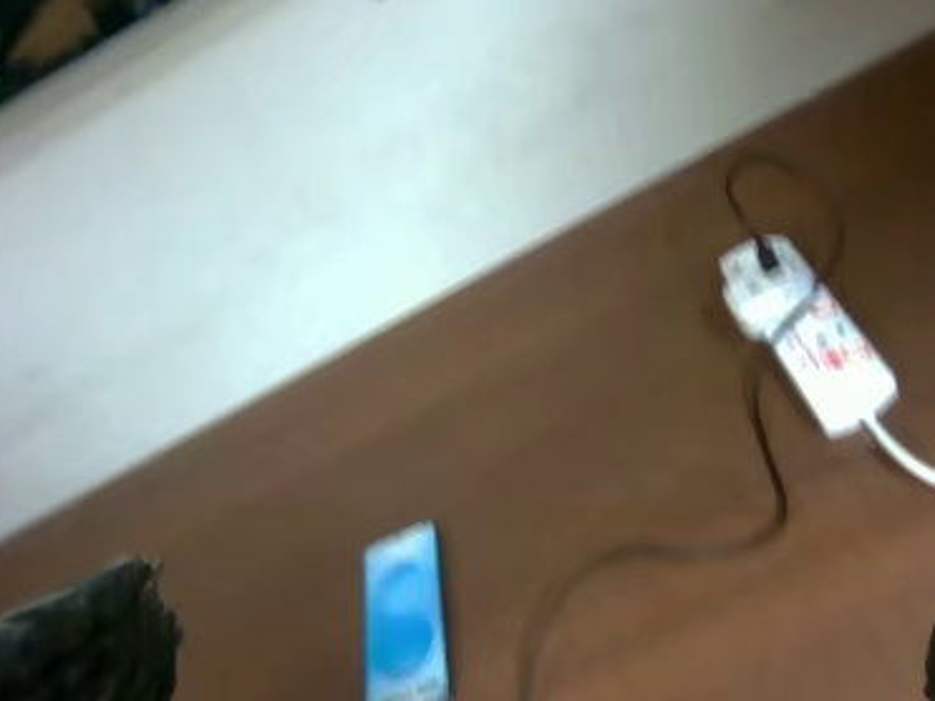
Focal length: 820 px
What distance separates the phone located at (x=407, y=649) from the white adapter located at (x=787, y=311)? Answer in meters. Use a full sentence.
The actual distance between the phone located at (x=407, y=649) and the white adapter located at (x=787, y=311) is close to 0.412 m.
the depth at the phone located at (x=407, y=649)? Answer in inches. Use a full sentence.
The distance from the camera to the phone located at (x=407, y=649) is 25.6 in.
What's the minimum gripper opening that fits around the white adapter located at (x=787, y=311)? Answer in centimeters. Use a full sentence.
The width of the white adapter located at (x=787, y=311) is 6.5 cm.
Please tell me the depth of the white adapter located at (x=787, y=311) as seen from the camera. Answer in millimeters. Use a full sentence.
The camera is separated from the white adapter located at (x=787, y=311) by 676 mm.
